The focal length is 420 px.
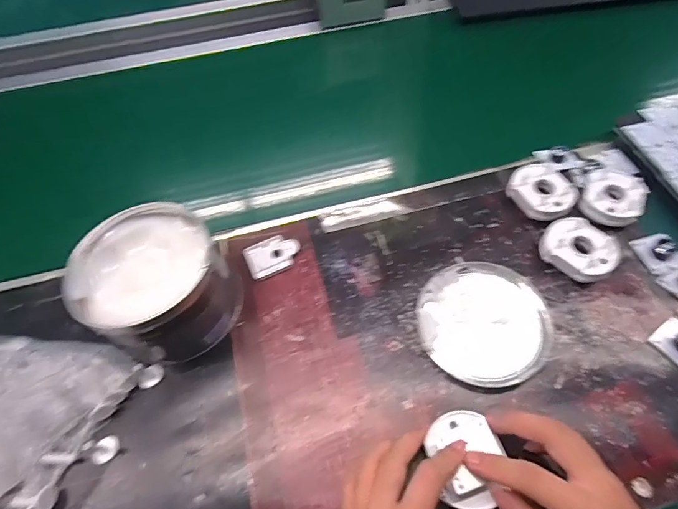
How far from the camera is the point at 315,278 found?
476 millimetres

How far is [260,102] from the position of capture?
3.482 feet

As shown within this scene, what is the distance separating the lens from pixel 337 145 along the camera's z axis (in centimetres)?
106.1

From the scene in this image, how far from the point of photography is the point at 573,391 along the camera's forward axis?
0.392 meters

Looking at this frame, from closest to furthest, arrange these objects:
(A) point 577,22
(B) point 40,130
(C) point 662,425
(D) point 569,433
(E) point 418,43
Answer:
(D) point 569,433, (C) point 662,425, (A) point 577,22, (E) point 418,43, (B) point 40,130

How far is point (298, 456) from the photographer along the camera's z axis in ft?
1.279

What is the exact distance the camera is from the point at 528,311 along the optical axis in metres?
0.430

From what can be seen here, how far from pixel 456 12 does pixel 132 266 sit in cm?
72.2

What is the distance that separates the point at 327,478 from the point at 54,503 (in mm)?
236

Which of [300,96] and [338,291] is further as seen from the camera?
[300,96]

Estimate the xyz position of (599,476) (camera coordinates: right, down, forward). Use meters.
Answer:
(0.187, 0.158, 0.305)

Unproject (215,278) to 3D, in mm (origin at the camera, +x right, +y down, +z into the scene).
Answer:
(-122, 22, 421)

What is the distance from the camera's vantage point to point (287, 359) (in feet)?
1.418

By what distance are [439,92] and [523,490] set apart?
79.5 centimetres

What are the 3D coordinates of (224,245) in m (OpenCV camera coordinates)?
(-0.138, -0.012, 0.512)

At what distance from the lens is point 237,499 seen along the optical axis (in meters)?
0.375

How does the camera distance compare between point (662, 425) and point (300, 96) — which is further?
point (300, 96)

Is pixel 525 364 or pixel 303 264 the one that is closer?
pixel 525 364

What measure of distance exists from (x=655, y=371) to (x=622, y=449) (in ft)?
0.276

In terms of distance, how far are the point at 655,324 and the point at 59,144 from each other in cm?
154.2

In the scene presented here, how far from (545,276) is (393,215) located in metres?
0.183

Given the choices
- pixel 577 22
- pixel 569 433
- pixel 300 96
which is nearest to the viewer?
pixel 569 433

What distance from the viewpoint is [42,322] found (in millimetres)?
505
